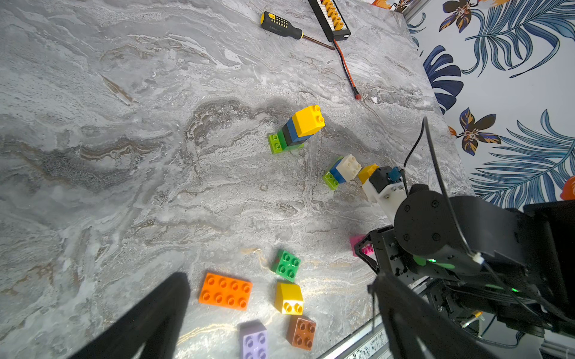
**Cutting away the image from the bottom up, is the orange brick seen at <226, 292> gone before the small yellow brick seen at <308, 118>?**
yes

**Sweeping a ruler's edge top-to-bottom across the picture, which object does it meet first, the small yellow brick seen at <308, 118> or the orange brick seen at <226, 292>?**
the small yellow brick

